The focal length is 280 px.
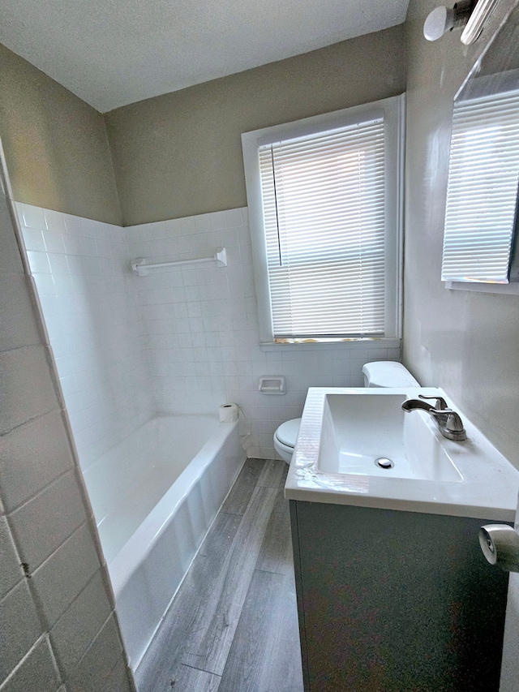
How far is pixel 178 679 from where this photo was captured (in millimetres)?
986

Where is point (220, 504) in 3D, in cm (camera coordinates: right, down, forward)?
(-24, 98, 177)

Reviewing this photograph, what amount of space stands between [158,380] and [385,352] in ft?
5.56

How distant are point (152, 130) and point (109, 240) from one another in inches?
30.8

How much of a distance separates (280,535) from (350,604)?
903 millimetres

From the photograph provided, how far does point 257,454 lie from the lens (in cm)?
221

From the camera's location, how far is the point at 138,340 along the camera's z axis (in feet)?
7.15

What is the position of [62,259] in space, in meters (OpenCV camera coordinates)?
(-1.13, -0.50, 1.64)

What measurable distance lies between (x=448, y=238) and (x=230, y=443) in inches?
66.0

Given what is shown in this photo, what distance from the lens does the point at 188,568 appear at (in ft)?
4.54

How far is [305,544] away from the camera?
702mm

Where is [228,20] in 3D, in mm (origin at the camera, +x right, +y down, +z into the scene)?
(-152, -1581, 1384)

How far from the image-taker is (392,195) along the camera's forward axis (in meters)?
1.58

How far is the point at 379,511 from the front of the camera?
63 cm

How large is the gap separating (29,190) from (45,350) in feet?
4.84

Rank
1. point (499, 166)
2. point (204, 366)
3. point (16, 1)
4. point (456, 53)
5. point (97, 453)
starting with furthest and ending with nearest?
point (204, 366) > point (97, 453) > point (16, 1) > point (456, 53) > point (499, 166)

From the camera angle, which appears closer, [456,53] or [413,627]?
[413,627]

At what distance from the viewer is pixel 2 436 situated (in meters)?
0.45

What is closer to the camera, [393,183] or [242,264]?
[393,183]

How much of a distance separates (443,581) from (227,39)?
2354 millimetres

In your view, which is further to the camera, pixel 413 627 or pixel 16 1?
pixel 16 1

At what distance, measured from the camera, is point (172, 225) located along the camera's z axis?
199cm

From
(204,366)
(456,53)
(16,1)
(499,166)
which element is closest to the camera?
(499,166)
